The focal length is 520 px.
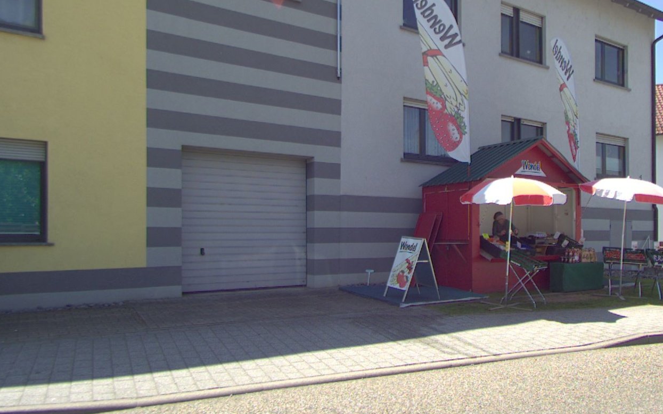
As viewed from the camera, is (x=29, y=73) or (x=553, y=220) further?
(x=553, y=220)

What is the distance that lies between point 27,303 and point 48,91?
2971 mm

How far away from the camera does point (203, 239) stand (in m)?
9.59

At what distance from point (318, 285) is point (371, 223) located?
1736 mm

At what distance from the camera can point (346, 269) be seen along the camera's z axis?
1047 cm

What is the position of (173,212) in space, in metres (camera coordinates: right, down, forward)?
(-2.59, 0.09, 9.00)

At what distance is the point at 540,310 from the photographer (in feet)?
25.8

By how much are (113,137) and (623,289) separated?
9738mm

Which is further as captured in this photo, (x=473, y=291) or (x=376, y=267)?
(x=376, y=267)

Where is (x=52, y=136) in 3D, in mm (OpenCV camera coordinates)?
(-4069, -983, 8218)

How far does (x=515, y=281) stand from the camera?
10.2 metres

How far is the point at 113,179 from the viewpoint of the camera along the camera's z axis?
28.1 ft

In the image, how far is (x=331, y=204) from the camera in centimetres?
1042

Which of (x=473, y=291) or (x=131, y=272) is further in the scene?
(x=473, y=291)

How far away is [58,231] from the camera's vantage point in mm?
8182

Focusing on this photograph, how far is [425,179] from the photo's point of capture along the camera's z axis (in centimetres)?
1084

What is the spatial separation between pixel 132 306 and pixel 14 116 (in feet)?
10.1

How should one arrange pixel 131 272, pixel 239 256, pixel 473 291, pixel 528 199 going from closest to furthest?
1. pixel 528 199
2. pixel 131 272
3. pixel 473 291
4. pixel 239 256

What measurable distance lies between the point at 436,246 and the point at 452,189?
1.13 meters

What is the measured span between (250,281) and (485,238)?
15.0 feet

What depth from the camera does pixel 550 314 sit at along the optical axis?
749 centimetres

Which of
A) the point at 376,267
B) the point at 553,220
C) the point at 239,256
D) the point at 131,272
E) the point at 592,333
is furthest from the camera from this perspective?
the point at 553,220

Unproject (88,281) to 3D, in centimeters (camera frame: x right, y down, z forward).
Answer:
(-366, 110, 832)
